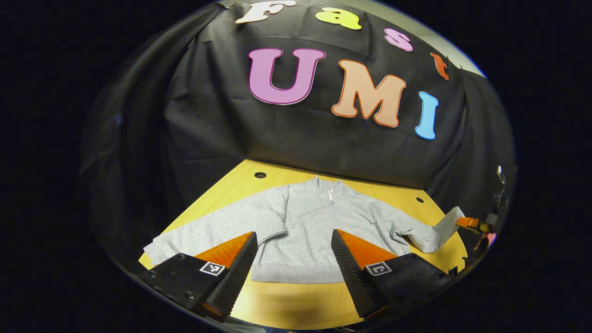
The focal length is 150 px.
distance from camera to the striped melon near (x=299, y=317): Not in the image.
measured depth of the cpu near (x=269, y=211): Can't see any cpu.
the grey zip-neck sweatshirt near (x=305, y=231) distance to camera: 0.37 metres.
